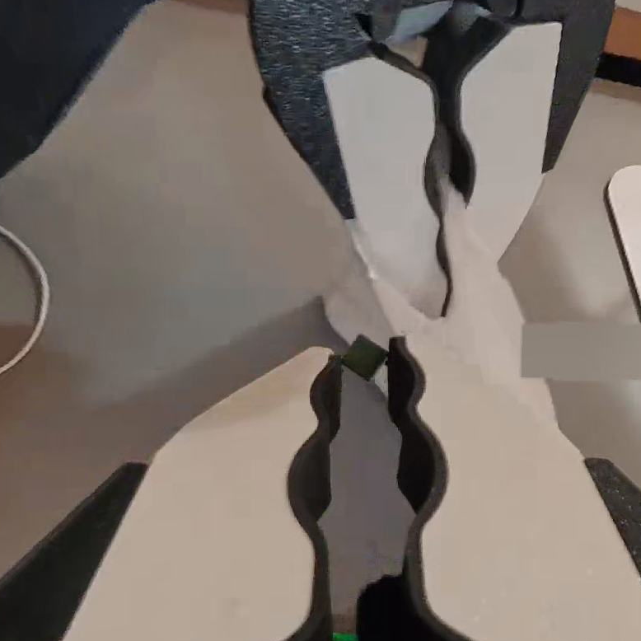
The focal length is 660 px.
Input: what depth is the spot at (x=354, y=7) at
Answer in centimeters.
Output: 15.8 centimeters
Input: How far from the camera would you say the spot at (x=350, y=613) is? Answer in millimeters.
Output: 277 millimeters
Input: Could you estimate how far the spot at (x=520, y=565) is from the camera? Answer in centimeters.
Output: 7.4 centimeters
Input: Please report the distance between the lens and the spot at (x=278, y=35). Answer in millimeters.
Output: 162 millimeters
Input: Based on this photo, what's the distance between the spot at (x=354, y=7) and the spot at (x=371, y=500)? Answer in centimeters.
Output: 21.4 centimeters
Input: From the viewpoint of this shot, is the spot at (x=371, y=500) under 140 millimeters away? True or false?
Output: false
